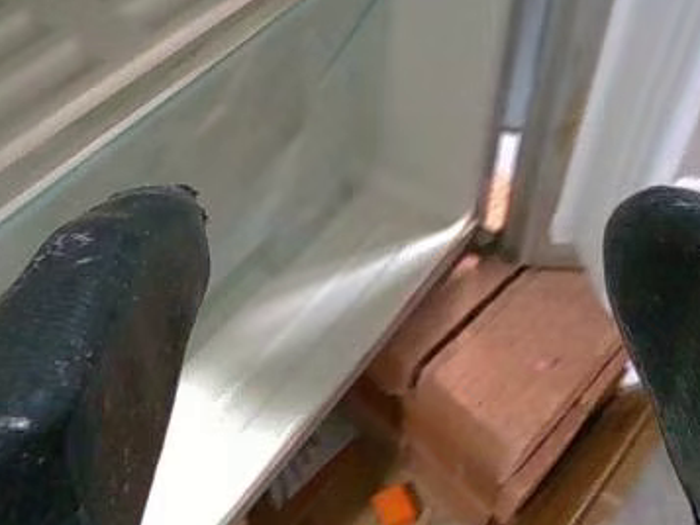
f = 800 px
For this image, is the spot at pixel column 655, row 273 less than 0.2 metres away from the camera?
yes
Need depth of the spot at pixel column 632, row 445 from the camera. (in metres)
about 0.746 metres
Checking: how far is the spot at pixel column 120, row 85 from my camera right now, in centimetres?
about 35.1 centimetres
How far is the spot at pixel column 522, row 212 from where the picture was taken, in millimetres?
about 586 millimetres
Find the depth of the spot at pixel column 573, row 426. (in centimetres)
about 63.2 centimetres
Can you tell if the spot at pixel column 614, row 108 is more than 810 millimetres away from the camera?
no
